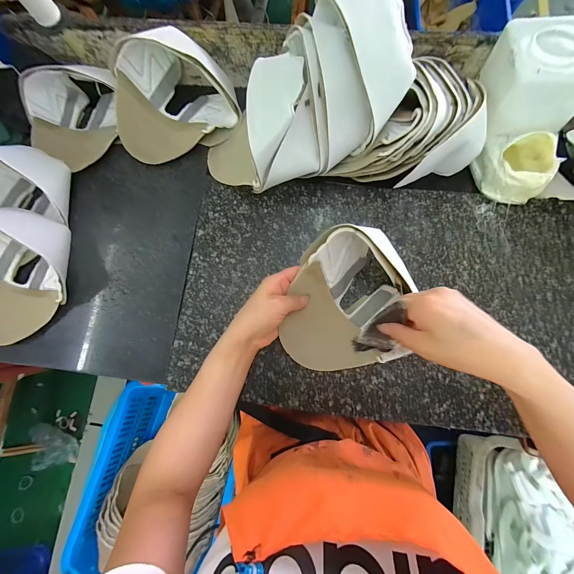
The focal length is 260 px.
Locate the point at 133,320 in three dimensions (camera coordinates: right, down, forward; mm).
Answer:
(-239, 51, 408)

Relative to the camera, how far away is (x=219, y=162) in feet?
1.452

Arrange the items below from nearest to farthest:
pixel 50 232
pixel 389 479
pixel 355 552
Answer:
pixel 355 552 → pixel 389 479 → pixel 50 232

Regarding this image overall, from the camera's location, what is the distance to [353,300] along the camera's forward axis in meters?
0.391

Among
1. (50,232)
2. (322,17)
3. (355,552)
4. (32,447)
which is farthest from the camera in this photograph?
(32,447)

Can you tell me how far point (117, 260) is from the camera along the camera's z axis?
425 mm

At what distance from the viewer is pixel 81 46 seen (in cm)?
43.7

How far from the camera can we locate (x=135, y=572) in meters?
0.199

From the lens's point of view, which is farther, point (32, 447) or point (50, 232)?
point (32, 447)

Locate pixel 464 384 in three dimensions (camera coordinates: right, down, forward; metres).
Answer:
(0.243, 0.133, 0.358)

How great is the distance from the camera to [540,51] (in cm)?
32.4

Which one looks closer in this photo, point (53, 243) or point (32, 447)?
point (53, 243)

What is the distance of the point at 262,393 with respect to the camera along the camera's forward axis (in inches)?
14.66

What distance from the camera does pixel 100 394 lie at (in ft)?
2.892

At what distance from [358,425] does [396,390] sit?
0.294 ft

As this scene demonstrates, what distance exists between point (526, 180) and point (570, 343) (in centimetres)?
23.2

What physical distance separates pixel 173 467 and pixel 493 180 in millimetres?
568

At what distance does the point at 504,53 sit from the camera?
350 millimetres

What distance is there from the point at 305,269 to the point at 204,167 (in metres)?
0.264

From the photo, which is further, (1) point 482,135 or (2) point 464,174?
(2) point 464,174

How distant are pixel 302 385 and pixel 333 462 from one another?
0.365ft

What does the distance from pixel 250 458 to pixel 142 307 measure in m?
0.294

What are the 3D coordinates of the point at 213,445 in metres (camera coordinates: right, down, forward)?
(-0.090, 0.195, 0.322)
